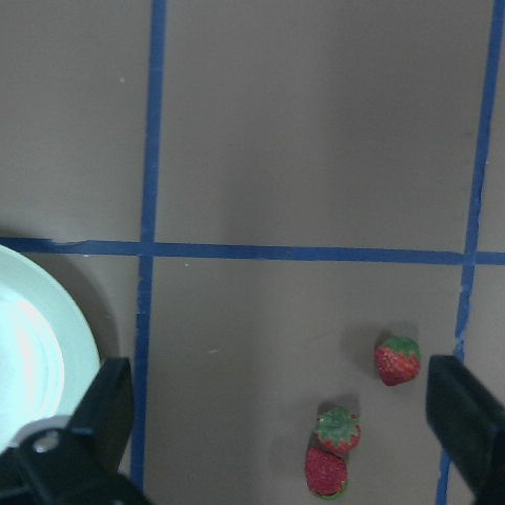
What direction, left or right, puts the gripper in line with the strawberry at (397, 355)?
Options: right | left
right

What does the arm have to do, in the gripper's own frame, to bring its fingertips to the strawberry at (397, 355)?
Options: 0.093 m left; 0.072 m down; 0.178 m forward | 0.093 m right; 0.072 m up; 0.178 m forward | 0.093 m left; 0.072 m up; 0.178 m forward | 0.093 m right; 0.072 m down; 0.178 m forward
0.093 m right; 0.072 m down; 0.178 m forward

